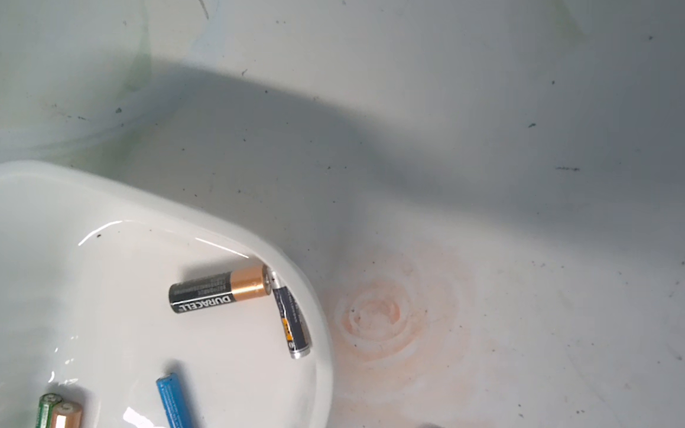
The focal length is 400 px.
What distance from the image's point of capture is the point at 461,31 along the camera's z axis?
193 millimetres

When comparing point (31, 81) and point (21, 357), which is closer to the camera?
point (21, 357)

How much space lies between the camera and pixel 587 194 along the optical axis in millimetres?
189

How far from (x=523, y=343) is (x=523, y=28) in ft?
0.423

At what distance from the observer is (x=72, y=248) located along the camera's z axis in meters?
0.200

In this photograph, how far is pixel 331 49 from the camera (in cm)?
19.6

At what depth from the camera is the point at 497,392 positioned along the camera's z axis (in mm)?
188

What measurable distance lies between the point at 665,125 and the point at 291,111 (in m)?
0.158

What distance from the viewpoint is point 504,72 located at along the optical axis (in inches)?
7.55

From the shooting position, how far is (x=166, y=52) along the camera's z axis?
200 mm

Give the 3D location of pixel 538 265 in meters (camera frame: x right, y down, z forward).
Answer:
(0.085, 0.023, 0.189)

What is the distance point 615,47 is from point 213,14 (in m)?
0.178

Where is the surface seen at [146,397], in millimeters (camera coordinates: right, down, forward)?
(-106, 93, 195)

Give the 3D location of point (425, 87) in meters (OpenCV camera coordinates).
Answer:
(0.035, -0.052, 0.193)

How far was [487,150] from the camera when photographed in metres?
0.191

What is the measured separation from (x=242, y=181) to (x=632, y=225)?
174 millimetres

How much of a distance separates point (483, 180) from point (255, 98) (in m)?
0.112

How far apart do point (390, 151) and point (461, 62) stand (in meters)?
0.046

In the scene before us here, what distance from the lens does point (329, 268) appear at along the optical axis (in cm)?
19.3
